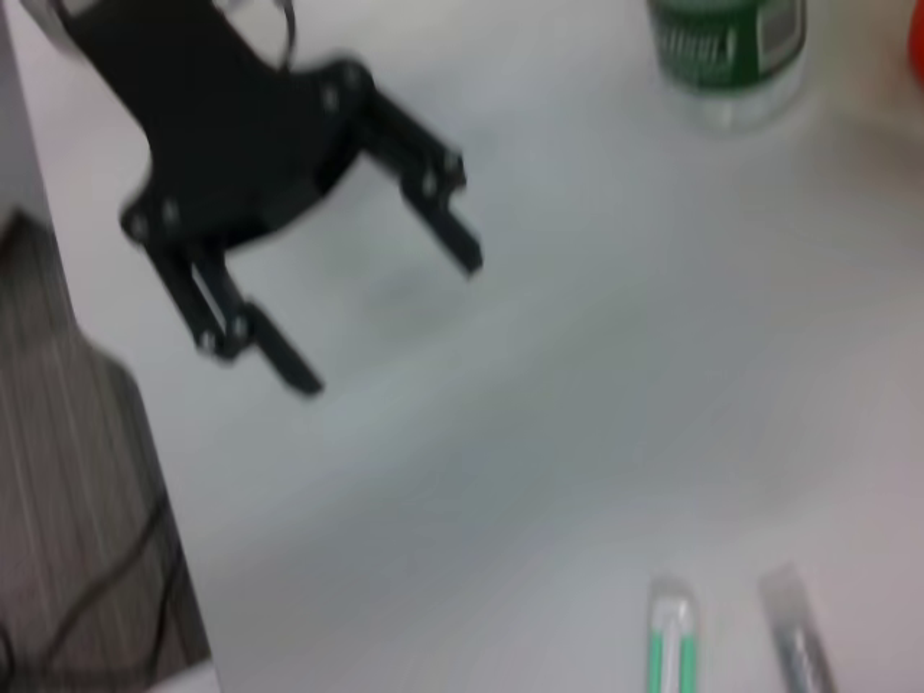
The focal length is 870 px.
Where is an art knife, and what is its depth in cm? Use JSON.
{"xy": [673, 644], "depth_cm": 30.6}
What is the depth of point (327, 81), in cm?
26.7
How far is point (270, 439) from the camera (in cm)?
38.8
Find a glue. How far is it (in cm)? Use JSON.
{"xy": [800, 653], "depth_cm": 29.3}
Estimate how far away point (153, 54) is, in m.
0.28
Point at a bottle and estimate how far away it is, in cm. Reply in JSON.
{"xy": [729, 52], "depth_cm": 32.9}
